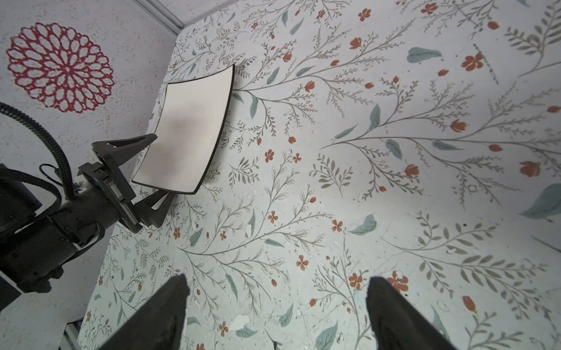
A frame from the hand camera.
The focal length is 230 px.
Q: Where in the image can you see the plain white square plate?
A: [193, 129]
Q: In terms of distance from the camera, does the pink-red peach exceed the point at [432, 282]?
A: pink-red peach not visible
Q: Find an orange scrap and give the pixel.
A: not found
